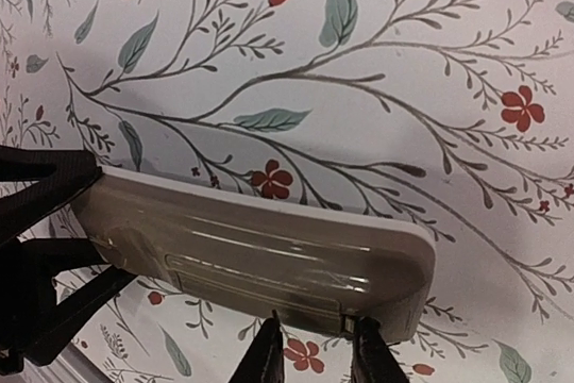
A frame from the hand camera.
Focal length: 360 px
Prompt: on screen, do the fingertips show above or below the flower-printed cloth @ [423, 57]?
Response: Below

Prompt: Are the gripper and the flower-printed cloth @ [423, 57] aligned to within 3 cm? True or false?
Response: False

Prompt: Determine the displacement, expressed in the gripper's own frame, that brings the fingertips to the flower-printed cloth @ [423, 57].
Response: Right by 3.4 cm, then up by 6.6 cm, then forward by 4.7 cm

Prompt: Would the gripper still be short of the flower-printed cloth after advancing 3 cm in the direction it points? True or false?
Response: True

